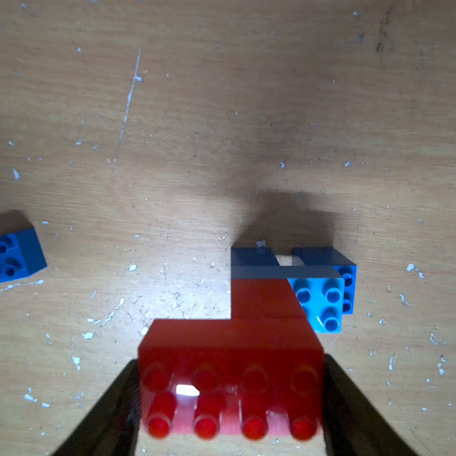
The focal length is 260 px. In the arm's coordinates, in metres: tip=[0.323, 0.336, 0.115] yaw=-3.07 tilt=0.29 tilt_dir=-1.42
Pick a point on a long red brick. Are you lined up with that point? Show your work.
Long red brick: at (231, 354)
Going straight down, the gripper lands at: (223, 372)
Error right in the picture ≈ 0.003 m
Error up in the picture ≈ 0.016 m
Picture right, in the arm's axes = (cos(yaw), sin(yaw)) = (cos(-3.07), sin(-3.07)) = (-0.997, -0.072)
Picture up, in the arm's axes = (-sin(yaw), cos(yaw)) = (0.072, -0.997)
Move = error right · picture right + error up · picture up = 0.003 · (-0.997, -0.072) + 0.016 · (0.072, -0.997) = (-0.002, -0.016) m
Goal = tip + move = (0.323, 0.336) + (-0.002, -0.016) = (0.321, 0.320) m
Distance to move = √((-0.002)² + (-0.016)²) = 0.016 m
Lined up (within 0.02 m)? 0.016 < 0.02, so yes
